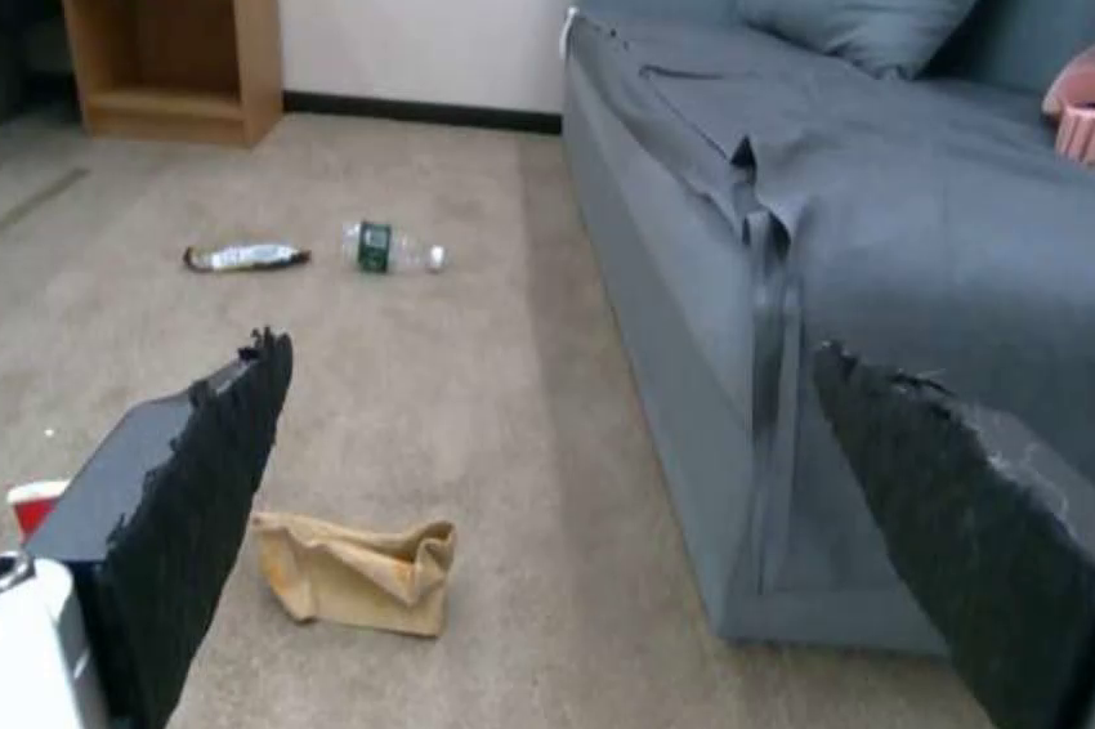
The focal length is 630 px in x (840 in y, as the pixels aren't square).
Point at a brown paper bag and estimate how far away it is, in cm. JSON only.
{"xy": [331, 572], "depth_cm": 56.7}
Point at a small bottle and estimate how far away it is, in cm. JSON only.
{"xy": [379, 250], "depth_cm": 108.6}
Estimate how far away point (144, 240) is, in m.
1.14
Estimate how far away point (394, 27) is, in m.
1.78
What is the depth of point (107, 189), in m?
1.30
